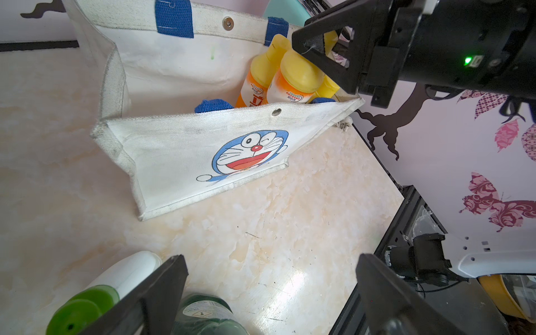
Still short of the shopping bag at (174,151) after the jaws advance 20cm straight ahead? True or false? false
How far must I translate sideways so my jaws align with the shopping bag at (174,151)? Tell me briefly. Something like 9.2cm left.
I'd like to know the vertical offset, gripper frame, from my fingers' line to the shopping bag at (174,151). Answer in a sentence. The shopping bag at (174,151) is 1.4cm up.
